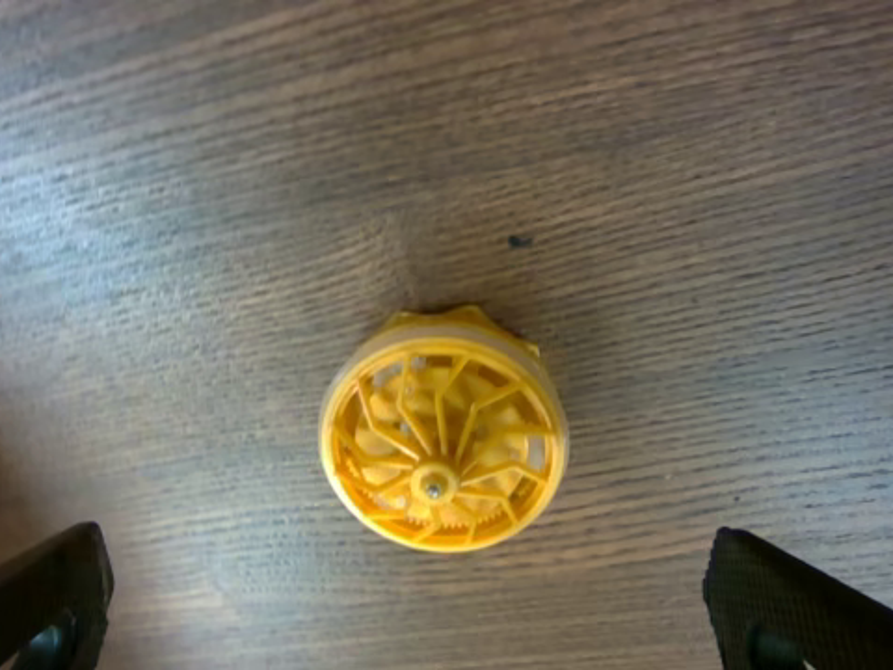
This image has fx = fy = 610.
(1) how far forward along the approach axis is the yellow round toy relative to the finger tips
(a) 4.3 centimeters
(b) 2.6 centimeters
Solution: b
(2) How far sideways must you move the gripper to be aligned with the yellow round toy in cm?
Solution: right: 0.5 centimeters
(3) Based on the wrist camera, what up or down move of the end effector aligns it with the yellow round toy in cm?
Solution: up: 0.8 centimeters
